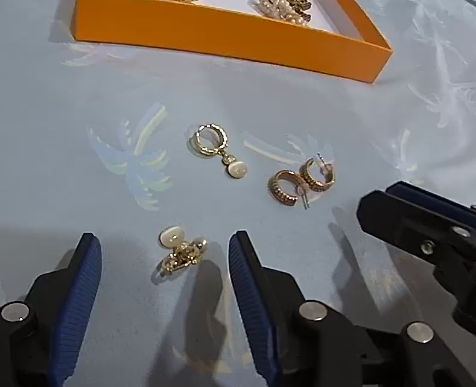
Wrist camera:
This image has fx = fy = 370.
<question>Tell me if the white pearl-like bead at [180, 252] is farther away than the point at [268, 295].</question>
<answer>Yep.</answer>
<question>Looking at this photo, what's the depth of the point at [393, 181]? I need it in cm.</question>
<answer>About 20cm.</answer>
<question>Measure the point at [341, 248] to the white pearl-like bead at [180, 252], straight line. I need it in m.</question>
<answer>About 0.07m.</answer>
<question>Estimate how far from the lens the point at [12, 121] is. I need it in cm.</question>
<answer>About 14cm.</answer>
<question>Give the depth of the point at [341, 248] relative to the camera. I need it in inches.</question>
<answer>About 6in.</answer>
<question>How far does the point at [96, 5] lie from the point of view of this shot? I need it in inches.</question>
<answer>About 6in.</answer>
